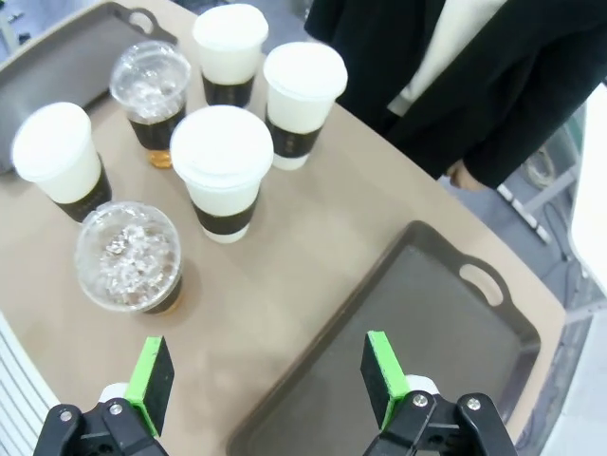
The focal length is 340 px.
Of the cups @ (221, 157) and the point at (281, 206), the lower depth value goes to the cups @ (221, 157).
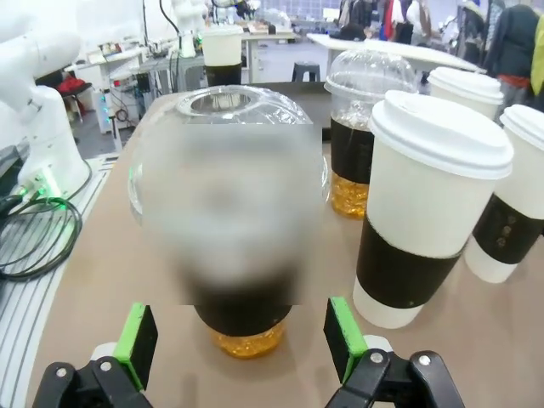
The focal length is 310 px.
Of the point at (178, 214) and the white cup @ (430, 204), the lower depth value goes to the point at (178, 214).
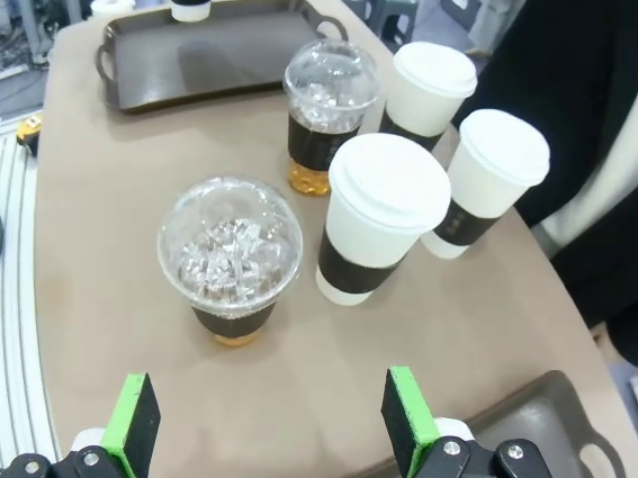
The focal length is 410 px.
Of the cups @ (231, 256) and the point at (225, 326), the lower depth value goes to the cups @ (231, 256).
